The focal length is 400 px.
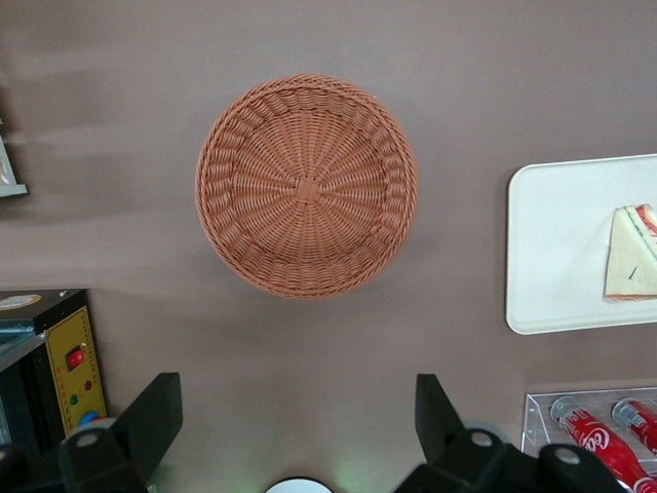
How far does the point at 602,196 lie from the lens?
0.59 m

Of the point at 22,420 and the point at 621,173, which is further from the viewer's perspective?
the point at 621,173

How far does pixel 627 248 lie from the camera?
57.3 centimetres

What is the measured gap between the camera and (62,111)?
1.786 ft

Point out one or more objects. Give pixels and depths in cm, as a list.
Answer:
- tray [554, 247]: 60.6 cm

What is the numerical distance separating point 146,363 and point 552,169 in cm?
69.0

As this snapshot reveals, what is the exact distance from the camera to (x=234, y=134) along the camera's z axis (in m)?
0.52

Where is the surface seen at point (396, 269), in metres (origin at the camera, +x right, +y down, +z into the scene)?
(0.100, 0.027, 0.609)

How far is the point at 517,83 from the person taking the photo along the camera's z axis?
55.1 cm

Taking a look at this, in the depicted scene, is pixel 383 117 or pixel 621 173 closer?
pixel 383 117

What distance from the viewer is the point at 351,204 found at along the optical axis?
0.57 m

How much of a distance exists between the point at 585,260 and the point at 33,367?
0.78 m

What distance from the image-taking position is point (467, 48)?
1.768ft

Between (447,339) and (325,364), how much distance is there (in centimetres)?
19.9

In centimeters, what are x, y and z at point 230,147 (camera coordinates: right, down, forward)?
(-13.4, -13.9, 52.9)

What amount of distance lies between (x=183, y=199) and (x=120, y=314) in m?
0.21

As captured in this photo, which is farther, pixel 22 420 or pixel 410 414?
pixel 410 414

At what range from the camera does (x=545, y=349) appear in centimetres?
64.7
